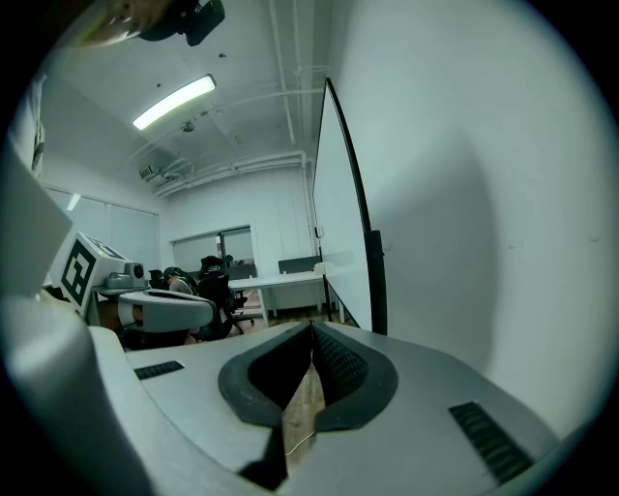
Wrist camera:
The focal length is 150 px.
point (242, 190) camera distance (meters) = 2.71
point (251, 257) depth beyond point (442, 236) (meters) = 2.30
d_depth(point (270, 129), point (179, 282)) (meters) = 1.14
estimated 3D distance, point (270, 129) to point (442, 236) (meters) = 3.30
